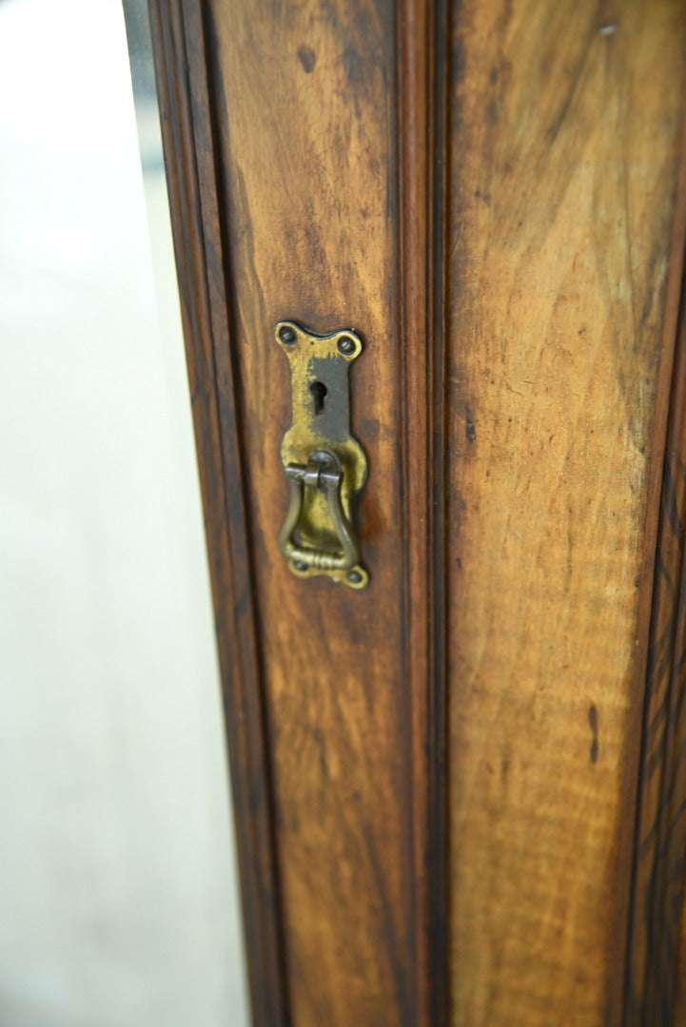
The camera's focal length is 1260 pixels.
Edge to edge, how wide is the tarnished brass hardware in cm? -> 3
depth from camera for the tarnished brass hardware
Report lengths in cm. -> 51
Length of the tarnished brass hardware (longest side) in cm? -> 10
